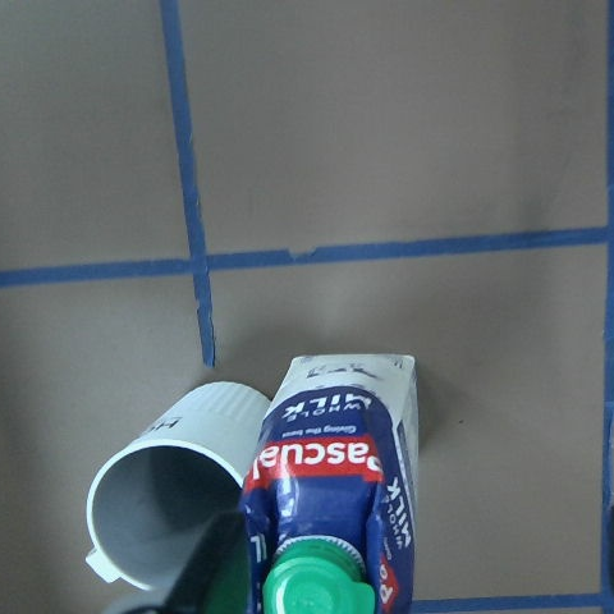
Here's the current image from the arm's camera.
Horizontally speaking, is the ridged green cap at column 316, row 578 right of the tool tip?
No.
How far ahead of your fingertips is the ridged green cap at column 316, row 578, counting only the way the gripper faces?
0.6 inches.
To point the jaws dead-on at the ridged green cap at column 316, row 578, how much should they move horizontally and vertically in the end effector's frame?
Left 1.2 inches, down 0.9 inches.
